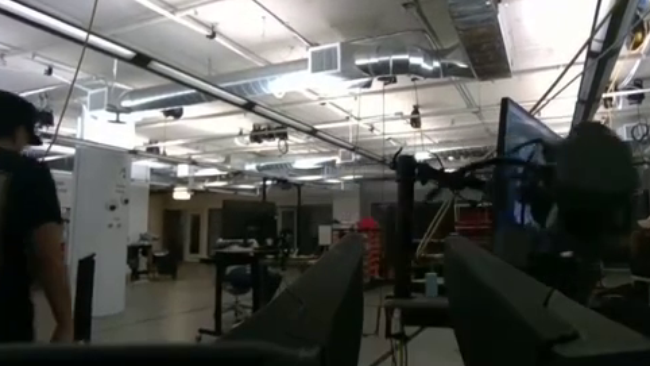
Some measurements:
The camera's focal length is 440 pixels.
real distance pixel (127, 54) to pixel (341, 197) = 8.7 ft.
real distance pixel (491, 62) to pixel (304, 191) = 8.8 ft.
real distance pixel (414, 141) to pixel (293, 170) = 5.0 ft.
range to pixel (491, 62) = 10.6 ft.
camera-to-pixel (523, 16) distance = 10.3 ft.
